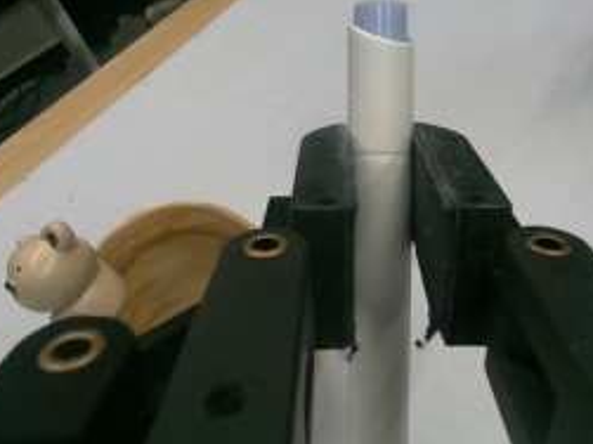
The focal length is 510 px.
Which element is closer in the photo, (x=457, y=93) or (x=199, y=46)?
(x=457, y=93)

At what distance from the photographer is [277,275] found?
0.070 meters

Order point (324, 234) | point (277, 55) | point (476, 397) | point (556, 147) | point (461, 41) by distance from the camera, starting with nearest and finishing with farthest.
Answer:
1. point (324, 234)
2. point (476, 397)
3. point (556, 147)
4. point (461, 41)
5. point (277, 55)

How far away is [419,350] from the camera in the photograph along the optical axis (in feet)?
0.729

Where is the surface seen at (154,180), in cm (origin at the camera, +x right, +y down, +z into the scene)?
(-9.1, -2.7, 34.6)

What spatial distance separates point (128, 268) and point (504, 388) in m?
0.169

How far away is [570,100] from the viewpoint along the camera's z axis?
0.298m

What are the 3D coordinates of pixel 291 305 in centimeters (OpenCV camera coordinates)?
(0.0, 1.0, 6.4)

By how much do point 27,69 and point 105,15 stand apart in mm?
346

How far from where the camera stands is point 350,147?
10.1cm

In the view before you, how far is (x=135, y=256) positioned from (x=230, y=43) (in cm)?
29.0

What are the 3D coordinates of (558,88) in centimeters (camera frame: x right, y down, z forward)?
(16.7, -8.5, 30.8)

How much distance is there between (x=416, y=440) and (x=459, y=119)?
19.7 centimetres

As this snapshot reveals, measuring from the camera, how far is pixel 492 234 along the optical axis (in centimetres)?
7.8

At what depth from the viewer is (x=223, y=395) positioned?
5.3 centimetres

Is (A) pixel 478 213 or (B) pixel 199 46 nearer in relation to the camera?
(A) pixel 478 213

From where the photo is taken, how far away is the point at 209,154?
0.351 meters

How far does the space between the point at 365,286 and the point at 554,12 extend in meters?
0.362

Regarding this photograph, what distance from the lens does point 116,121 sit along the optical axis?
0.406 metres

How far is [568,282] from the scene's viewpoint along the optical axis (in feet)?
0.210

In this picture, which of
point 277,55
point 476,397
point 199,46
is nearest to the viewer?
point 476,397

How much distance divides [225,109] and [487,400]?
271 mm

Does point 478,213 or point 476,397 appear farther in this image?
point 476,397
